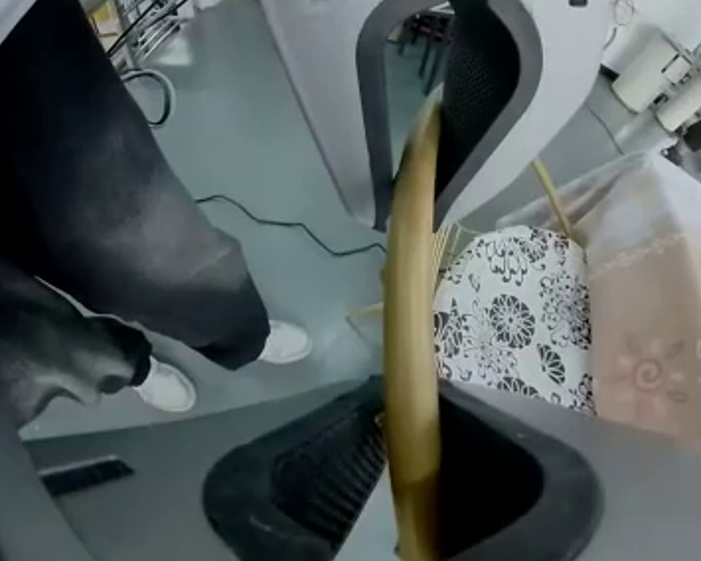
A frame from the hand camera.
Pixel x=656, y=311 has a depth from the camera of 266 mm.
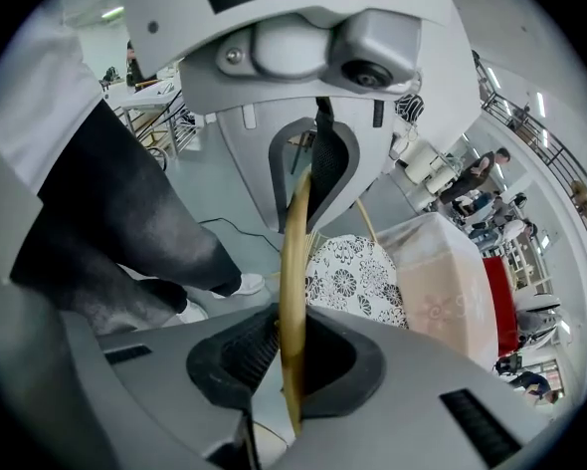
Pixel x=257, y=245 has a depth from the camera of 888 mm.
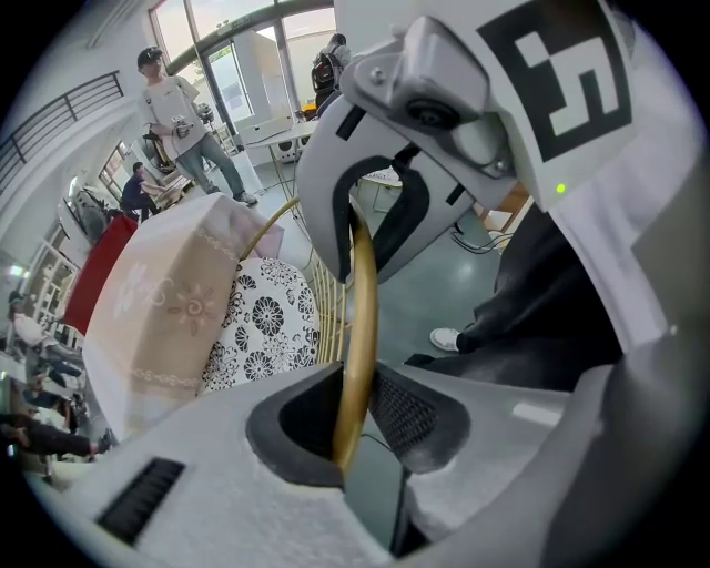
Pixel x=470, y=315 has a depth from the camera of 815 mm.
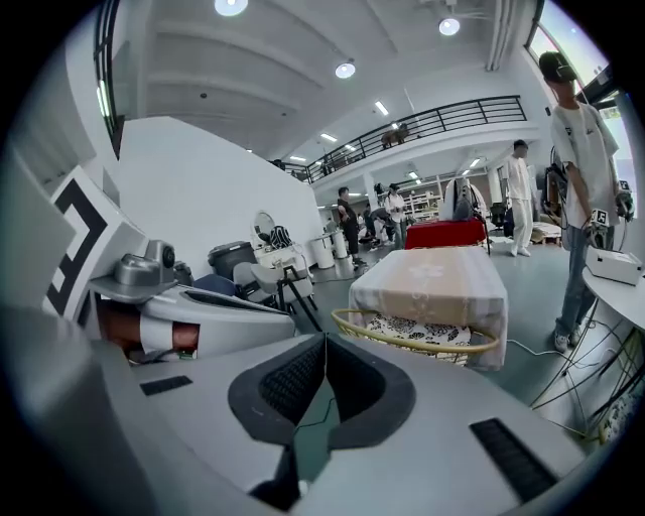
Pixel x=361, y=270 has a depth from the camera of 2793 mm.
